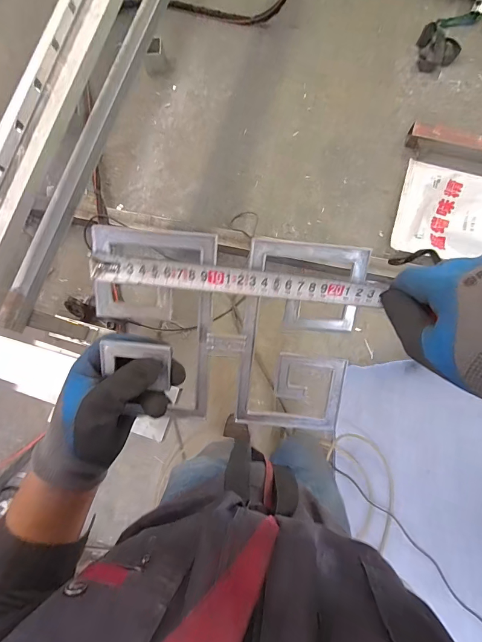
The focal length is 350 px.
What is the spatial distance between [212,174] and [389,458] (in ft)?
4.824

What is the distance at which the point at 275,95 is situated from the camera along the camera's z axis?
1.724 metres

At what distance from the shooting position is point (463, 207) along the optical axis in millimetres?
1579

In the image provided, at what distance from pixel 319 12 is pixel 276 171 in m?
0.924

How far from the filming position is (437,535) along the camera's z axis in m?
1.303

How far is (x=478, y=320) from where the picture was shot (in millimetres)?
217

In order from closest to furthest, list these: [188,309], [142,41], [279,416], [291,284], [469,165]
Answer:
[291,284] → [279,416] → [188,309] → [142,41] → [469,165]

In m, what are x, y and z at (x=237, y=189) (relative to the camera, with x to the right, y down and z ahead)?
(-0.016, -0.617, 1.639)

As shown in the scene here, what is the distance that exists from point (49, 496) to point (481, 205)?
74.32 inches

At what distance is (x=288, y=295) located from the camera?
11.69 inches

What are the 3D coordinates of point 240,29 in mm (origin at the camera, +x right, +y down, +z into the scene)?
(-5, -1488, 1783)

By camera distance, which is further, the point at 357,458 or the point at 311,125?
the point at 311,125

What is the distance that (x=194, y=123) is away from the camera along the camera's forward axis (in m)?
1.723

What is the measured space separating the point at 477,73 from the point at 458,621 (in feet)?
8.002

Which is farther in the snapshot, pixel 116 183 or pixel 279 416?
pixel 116 183

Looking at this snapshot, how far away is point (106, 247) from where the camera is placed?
283 millimetres

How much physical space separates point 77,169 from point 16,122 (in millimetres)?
212

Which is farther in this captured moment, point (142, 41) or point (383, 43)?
point (383, 43)

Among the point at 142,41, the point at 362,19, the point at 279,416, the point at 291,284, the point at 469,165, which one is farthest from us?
the point at 362,19

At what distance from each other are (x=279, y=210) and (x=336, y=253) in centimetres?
140.5

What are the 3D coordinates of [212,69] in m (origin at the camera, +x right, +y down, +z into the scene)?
(-0.146, -1.278, 1.774)

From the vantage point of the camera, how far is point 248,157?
1.664 metres

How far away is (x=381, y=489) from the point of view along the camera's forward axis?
1.350 metres
